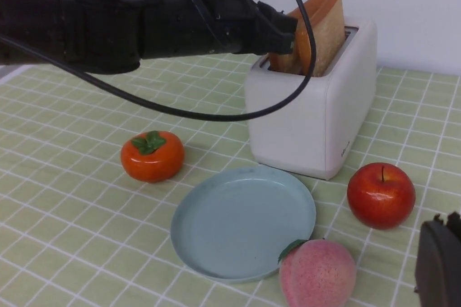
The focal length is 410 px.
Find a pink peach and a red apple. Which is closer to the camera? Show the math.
Pink peach: pixel (317, 274), depth ~ 39.6 cm
Red apple: pixel (381, 189), depth ~ 47.1 cm
Depths: 39.6 < 47.1
Closer to the camera: pink peach
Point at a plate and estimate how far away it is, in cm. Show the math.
Location: (245, 213)
Opposite edges: (194, 270), (289, 174)
Apparent size = sqrt((289 - 194)**2 + (270 - 174)**2) = 135 px
Real size ~ 18.2 cm
Depth = focal length * real size / apparent size = 410 * 18.2 / 135 = 55.3 cm
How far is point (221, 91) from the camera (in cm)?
80.5
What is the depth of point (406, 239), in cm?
50.0
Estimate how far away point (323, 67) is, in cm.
52.9
